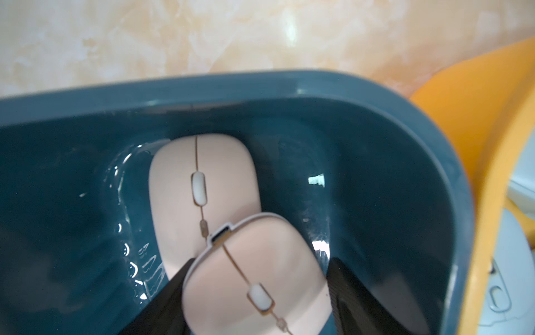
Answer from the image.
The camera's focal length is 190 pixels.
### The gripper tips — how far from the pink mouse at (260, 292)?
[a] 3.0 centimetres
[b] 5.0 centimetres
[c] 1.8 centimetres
[c]

